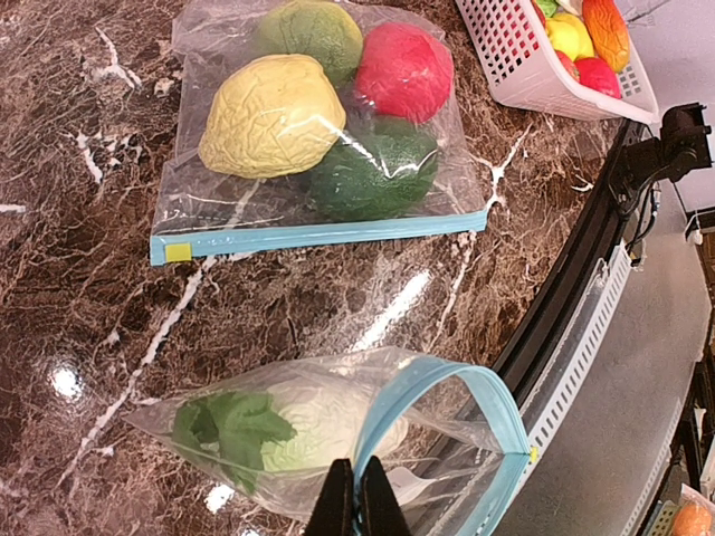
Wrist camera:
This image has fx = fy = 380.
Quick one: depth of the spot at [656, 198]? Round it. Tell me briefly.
Relative to the camera, the spot at [656, 198] sits at a depth of 46 centimeters.
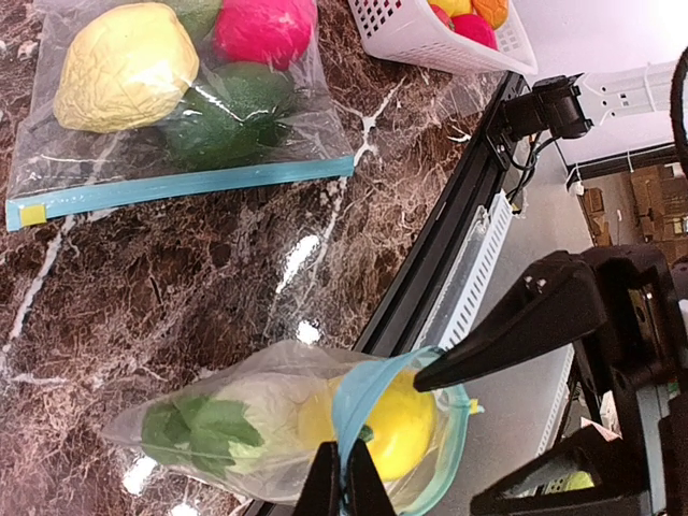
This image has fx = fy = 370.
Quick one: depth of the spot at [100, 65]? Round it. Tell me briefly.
Relative to the camera, the spot at [100, 65] sits at a depth of 13 centimeters.
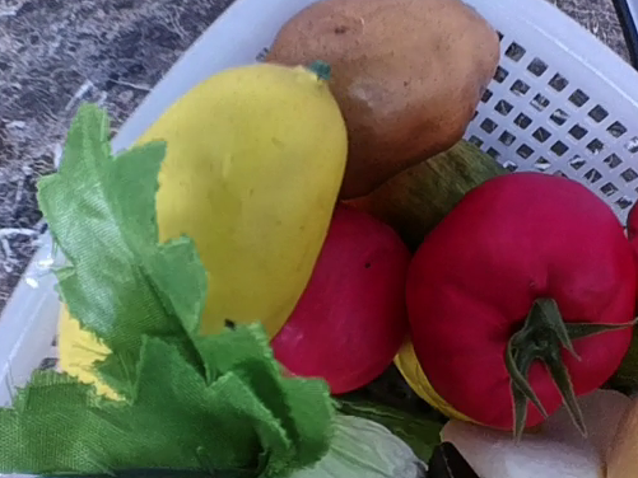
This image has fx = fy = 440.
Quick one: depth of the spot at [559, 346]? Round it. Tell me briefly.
Relative to the camera, the spot at [559, 346] sits at a depth of 11 centimeters.
